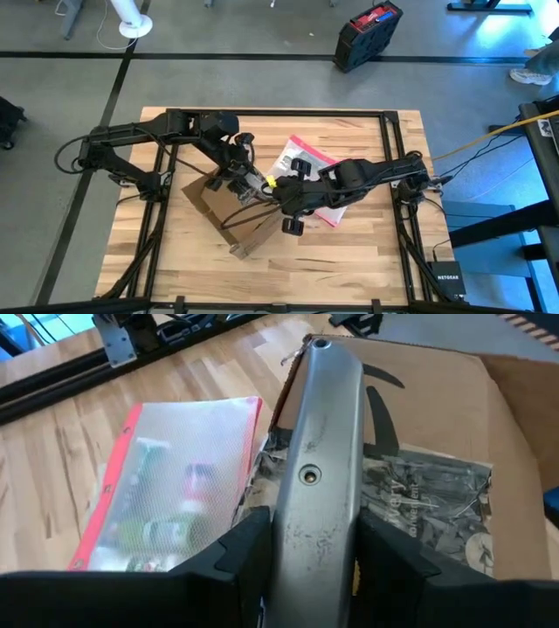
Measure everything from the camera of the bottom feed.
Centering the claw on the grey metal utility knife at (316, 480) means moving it 0.2 centimeters to the right and 1.8 centimeters up.
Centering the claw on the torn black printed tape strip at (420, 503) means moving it 5.1 centimeters to the right and 0.1 centimeters up.
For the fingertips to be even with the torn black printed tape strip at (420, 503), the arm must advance 1.6 centimeters.
